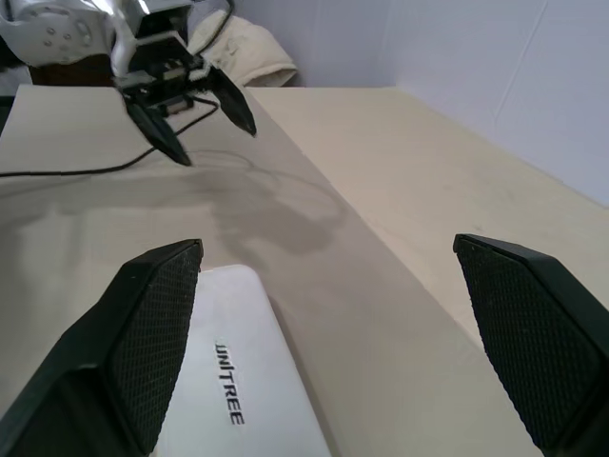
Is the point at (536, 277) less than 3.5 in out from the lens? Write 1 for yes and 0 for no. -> 1
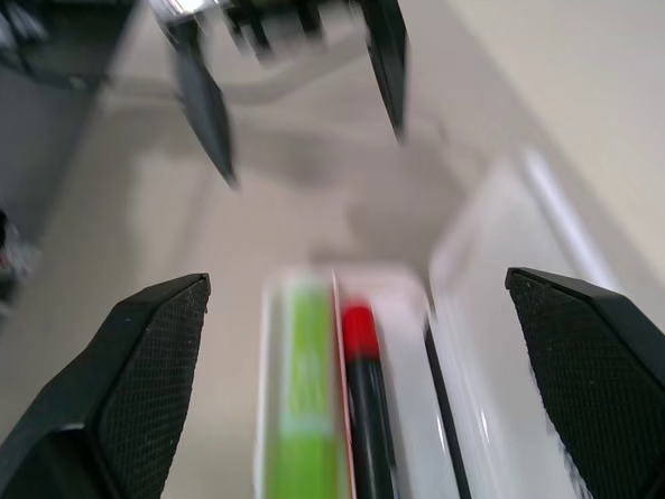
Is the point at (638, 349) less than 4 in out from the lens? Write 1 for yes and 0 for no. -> 1
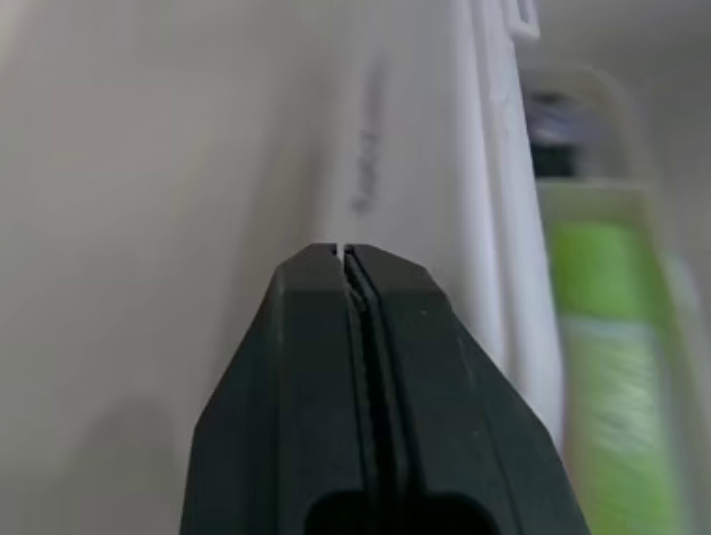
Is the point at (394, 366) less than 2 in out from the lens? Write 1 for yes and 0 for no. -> 0
